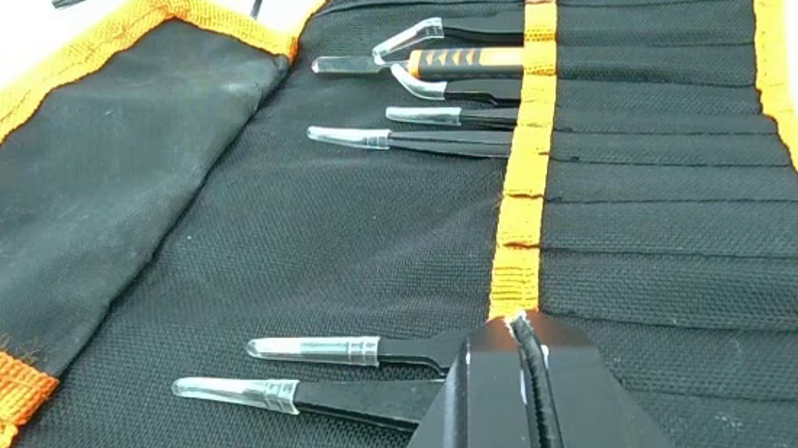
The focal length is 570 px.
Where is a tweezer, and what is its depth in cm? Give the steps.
Position in the image: (505, 28)
Opposite edges: (379, 44), (523, 23)
Size in the image = sqrt((523 - 379)^2 + (44 - 23)^2) = 146 px
Actual size: about 5.0 cm
Depth = focal length * actual size / size in the image = 570 * 5.0 / 146 = 19.5 cm
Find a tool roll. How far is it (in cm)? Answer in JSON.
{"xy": [662, 210], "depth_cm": 13.8}
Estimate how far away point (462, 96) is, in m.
0.18
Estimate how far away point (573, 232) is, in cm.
13.7
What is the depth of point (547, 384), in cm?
7.1
